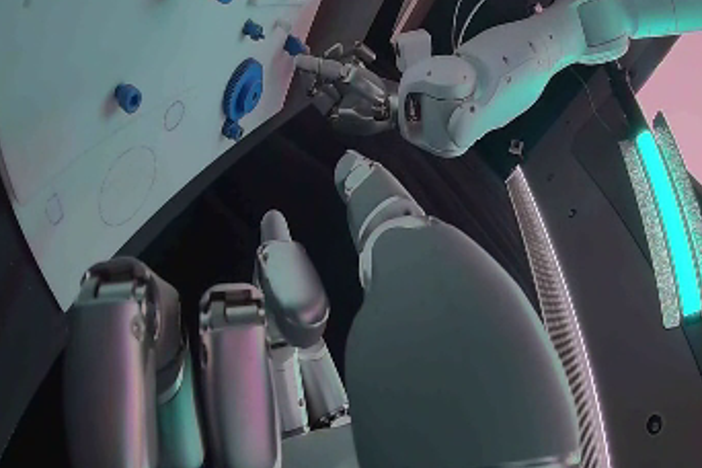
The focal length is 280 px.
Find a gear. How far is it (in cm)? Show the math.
Pixel: (243, 89)
Edges: (223, 132), (258, 62)
Size in the image = sqrt((258 - 223)^2 + (132 - 62)^2) = 78 px
Physical size ≈ 7.4 cm
Distance from the camera = focal length * physical size / size in the image = 280 * 7.4 / 78 = 26.6 cm
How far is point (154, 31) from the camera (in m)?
0.124
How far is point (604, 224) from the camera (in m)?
1.336
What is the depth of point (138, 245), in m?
0.239
